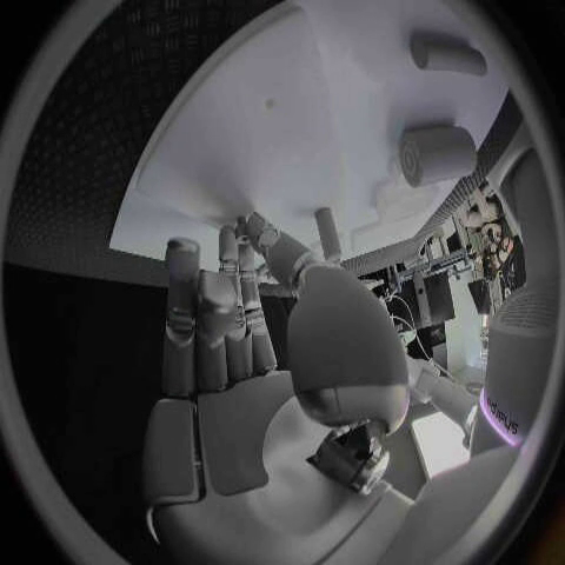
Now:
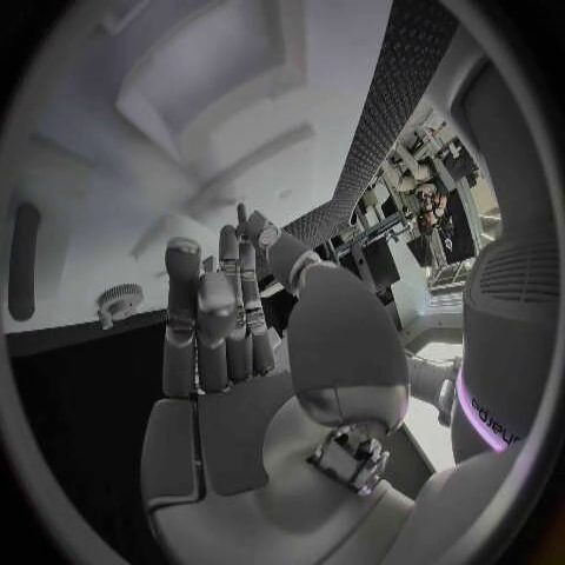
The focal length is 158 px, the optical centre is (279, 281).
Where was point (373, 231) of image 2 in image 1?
[436, 263]
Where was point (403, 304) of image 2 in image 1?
[453, 348]
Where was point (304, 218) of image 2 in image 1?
[392, 246]
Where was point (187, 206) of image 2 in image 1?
[355, 231]
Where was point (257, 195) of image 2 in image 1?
[382, 233]
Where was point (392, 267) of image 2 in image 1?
[449, 305]
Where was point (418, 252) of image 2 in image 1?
[477, 296]
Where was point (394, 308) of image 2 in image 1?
[445, 351]
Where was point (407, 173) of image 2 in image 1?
[475, 208]
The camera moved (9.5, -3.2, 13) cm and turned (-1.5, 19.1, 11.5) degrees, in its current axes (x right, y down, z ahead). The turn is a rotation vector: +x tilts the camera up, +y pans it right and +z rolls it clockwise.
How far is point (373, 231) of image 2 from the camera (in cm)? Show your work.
Same point in image 1: (436, 263)
Lens distortion: too large to triangulate
Depth ≈ 103.6 cm
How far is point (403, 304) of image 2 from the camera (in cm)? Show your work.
Same point in image 1: (453, 348)
Lens distortion: too large to triangulate
Depth ≈ 311.5 cm
